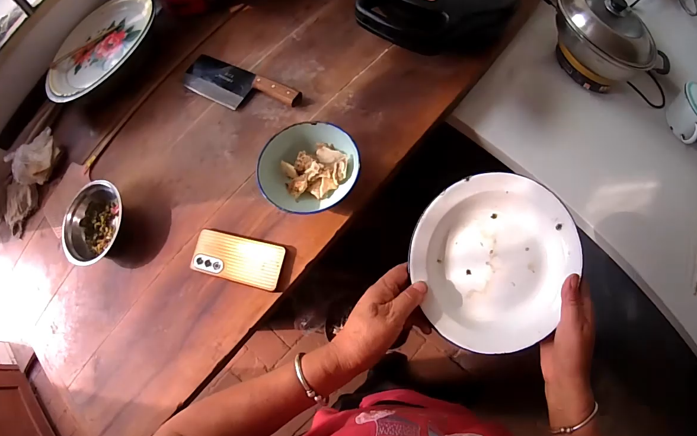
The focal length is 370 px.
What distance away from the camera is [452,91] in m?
0.65

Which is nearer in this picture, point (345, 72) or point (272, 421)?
point (272, 421)

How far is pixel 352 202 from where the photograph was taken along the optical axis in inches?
23.84

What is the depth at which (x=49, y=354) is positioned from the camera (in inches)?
21.95

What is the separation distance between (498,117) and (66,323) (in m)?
1.02

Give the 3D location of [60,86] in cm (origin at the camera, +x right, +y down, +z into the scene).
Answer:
(-70.2, -33.5, 64.7)

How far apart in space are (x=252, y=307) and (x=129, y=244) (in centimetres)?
29.6

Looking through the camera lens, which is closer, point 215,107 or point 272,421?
point 272,421

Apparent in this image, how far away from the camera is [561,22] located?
23.87 inches

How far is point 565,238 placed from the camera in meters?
0.35

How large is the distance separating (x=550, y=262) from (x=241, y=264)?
0.46 m

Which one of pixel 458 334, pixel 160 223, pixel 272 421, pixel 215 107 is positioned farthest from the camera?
pixel 215 107

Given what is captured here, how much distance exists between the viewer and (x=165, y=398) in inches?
20.71

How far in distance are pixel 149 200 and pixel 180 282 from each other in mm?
188

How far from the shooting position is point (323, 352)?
35.2cm

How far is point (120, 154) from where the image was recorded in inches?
27.11

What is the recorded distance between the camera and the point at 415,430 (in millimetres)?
294

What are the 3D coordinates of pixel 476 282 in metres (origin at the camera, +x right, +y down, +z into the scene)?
(0.148, 0.073, 0.395)

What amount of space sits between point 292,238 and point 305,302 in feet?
2.44

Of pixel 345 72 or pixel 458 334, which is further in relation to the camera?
pixel 345 72

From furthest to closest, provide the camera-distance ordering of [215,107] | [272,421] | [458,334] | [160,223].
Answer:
[215,107]
[160,223]
[458,334]
[272,421]

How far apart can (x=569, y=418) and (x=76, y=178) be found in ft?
3.28

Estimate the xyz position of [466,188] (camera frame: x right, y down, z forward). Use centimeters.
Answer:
(13.4, -3.4, 39.8)
